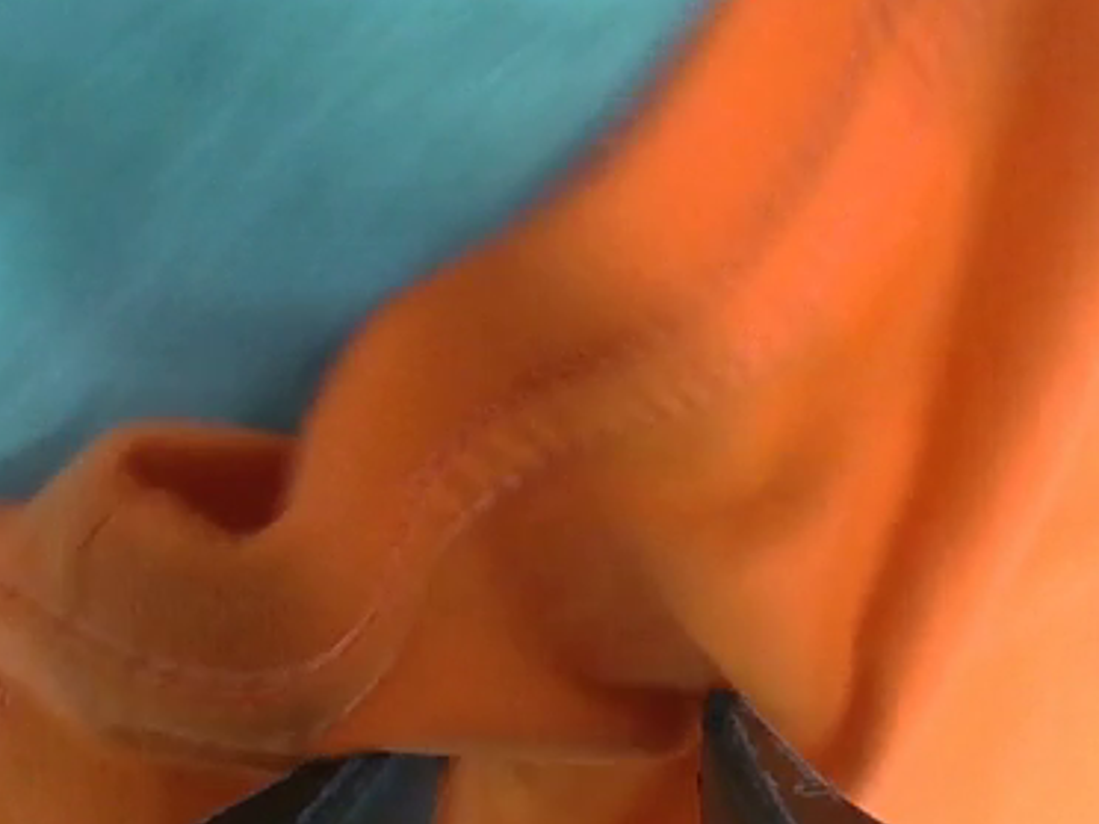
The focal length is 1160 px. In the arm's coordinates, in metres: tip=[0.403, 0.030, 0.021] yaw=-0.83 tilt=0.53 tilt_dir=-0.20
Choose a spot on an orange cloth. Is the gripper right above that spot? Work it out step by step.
Orange cloth: pixel (1023, 379)
Where the gripper would land: (564, 714)
Error right in the picture ≈ 0.066 m
Error up in the picture ≈ 0.036 m
Picture right, in the arm's axes = (cos(yaw), sin(yaw)) = (cos(-0.83), sin(-0.83)) = (0.675, -0.738)
Picture up, in the arm's axes = (-sin(yaw), cos(yaw)) = (0.738, 0.675)
Move = error right × picture right + error up × picture up = 0.066 × (0.675, -0.738) + 0.036 × (0.738, 0.675) = (0.071, -0.024) m
Goal = tip + move = (0.403, 0.030) + (0.071, -0.024) = (0.474, 0.006) m
Length of the move = √(0.071² + (-0.024)²) = 0.075 m
Lined up (within 0.02 m)? 0.075 ≥ 0.02, so no
